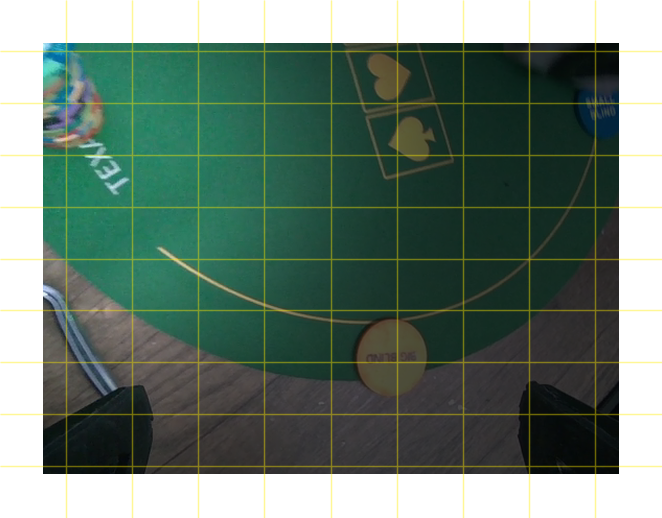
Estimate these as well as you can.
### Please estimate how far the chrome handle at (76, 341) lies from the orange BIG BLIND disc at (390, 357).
roughly 0.176 m

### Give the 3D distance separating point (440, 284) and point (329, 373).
About 0.096 m.

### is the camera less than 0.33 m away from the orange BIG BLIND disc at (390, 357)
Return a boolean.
True

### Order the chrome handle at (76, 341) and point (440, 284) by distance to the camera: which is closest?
The nearer one is the chrome handle at (76, 341).

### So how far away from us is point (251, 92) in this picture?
Maybe 0.247 m.

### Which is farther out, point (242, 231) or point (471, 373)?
Point (471, 373) is further.

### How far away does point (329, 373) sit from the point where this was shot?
It's about 0.251 m away.

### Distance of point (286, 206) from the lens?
Looks like 0.249 m.

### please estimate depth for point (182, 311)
Depth: 0.228 m.

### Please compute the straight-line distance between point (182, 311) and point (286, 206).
Just about 0.086 m.

